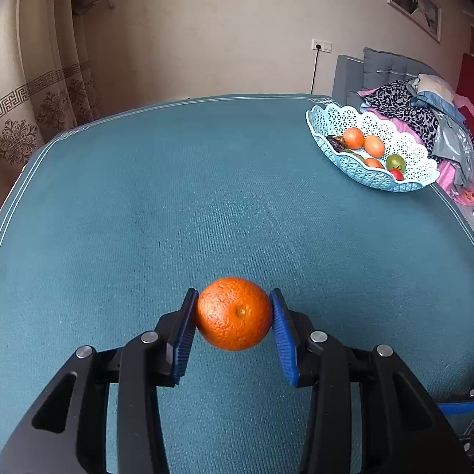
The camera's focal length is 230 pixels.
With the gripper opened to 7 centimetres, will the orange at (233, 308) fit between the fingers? yes
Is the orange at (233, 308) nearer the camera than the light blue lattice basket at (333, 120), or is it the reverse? the orange
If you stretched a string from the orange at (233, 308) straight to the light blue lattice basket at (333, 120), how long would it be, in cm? about 36.2 centimetres
